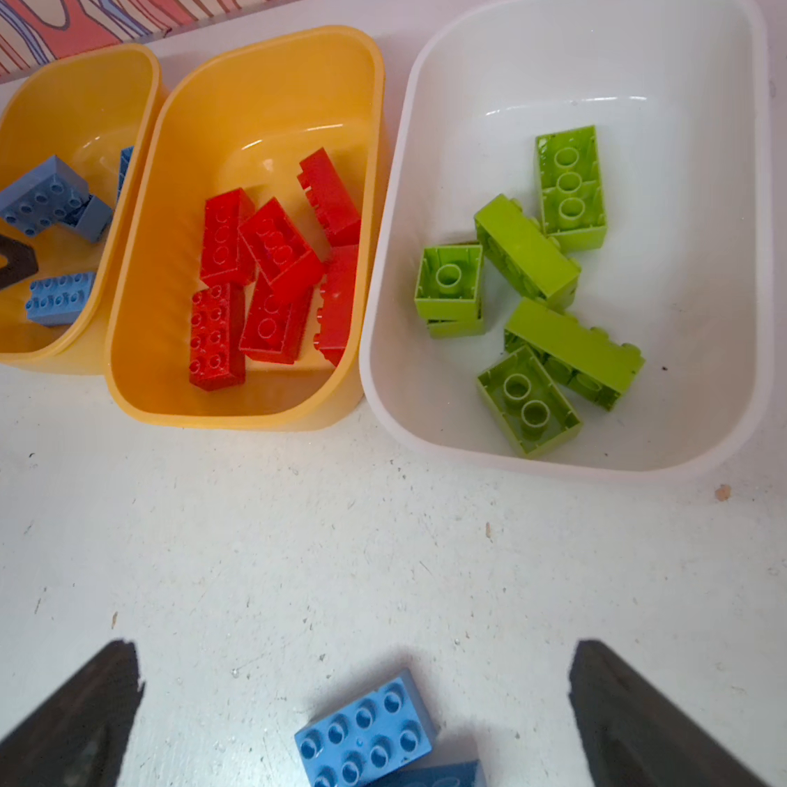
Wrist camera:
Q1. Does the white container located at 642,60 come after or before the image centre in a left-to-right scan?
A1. after

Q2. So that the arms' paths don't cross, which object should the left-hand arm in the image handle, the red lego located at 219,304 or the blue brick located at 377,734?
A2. the red lego

